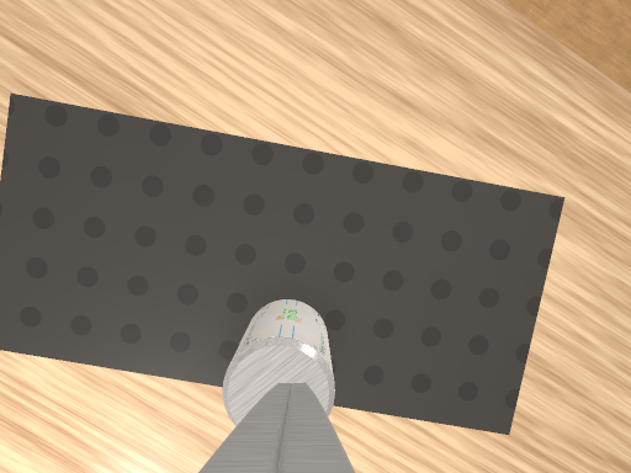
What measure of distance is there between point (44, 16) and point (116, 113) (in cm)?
10.0

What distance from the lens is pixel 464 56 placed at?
0.35 meters

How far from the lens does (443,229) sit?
35.8 cm

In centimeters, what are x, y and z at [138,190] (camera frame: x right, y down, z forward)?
(-15.8, -4.1, 35.1)

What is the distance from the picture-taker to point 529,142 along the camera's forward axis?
13.91 inches

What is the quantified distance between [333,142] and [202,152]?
4.58 inches

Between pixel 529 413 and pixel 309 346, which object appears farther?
pixel 529 413

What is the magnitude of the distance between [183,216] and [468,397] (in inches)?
12.40

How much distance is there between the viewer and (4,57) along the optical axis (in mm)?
339

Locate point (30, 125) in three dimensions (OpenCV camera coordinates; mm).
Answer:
(-250, -98, 344)

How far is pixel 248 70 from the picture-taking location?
1.128 ft

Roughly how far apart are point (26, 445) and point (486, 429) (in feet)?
1.42

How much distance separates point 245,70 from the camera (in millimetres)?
344

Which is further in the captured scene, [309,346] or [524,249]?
[524,249]

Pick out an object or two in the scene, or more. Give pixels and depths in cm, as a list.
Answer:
- can [280, 357]: 25.3 cm

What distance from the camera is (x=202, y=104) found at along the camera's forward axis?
34.5 centimetres

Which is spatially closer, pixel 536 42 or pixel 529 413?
pixel 536 42

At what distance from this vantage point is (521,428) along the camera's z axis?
0.38 metres
